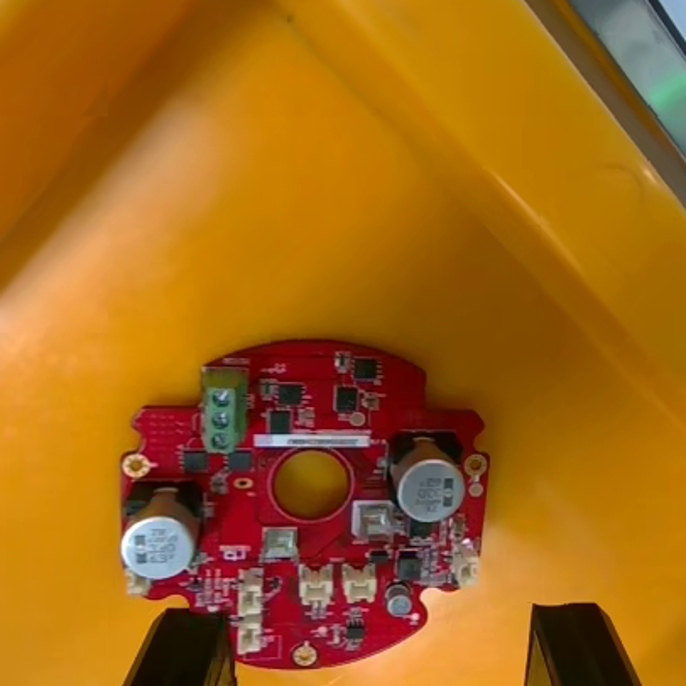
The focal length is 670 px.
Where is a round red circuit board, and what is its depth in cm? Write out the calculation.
Position in the image: (304, 504)
Opposite edges: (122, 505), (484, 505)
Apparent size = 484 - 122 = 362 px
Real size ~ 9.0 cm
Depth = focal length * real size / apparent size = 670 * 9.0 / 362 = 16.7 cm
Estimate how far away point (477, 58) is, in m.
0.082
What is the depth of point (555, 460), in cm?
18.2
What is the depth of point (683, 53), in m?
0.144
